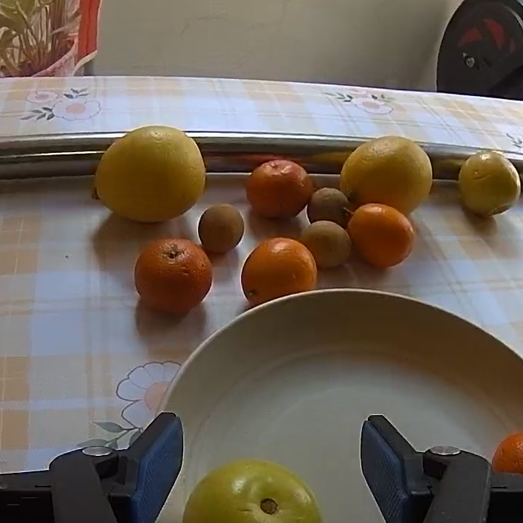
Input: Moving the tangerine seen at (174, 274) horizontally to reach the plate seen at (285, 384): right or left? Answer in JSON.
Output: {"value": "right"}
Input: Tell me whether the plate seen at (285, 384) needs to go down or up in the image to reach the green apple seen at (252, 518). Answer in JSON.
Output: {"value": "down"}
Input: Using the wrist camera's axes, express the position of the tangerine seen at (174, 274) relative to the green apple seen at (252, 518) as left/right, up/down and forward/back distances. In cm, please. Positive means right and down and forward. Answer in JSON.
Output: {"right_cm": -3.9, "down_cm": -7.7, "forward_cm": 10.1}
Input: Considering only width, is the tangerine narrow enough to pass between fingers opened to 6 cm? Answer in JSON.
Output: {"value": true}
